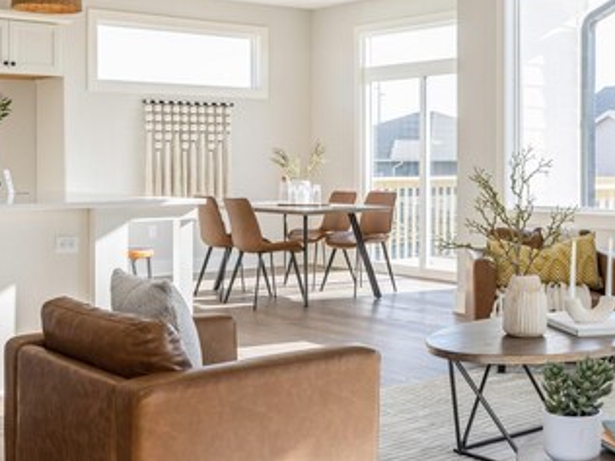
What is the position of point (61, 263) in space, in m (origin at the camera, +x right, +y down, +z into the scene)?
(-1.27, 0.17, 5.15)

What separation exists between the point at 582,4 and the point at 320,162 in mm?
3709

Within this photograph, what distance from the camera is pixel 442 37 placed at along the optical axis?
8980 millimetres

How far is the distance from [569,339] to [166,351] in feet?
5.56

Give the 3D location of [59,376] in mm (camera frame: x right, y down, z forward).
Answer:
(-653, 384, 2648)

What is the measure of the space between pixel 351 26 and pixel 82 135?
291 cm

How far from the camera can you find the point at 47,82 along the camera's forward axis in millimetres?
8938

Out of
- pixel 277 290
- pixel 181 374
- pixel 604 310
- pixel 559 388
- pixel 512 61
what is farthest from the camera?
pixel 277 290

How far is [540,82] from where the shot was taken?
6703mm

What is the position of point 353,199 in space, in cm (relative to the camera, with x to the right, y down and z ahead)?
(43, -29, 903)

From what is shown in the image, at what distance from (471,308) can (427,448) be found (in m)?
1.61

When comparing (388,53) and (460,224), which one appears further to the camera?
(388,53)

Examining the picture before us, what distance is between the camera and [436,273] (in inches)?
358

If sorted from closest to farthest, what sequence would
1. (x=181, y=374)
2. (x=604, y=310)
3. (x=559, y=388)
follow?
(x=559, y=388)
(x=181, y=374)
(x=604, y=310)

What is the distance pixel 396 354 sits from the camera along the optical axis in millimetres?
5732

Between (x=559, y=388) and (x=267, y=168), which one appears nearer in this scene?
(x=559, y=388)

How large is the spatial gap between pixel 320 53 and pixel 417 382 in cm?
589

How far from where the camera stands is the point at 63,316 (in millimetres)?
2786

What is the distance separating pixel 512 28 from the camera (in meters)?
6.80

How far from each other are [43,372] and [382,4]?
732 cm

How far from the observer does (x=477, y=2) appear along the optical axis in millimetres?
6961

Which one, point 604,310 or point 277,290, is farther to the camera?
point 277,290

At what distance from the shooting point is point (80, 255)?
5197mm
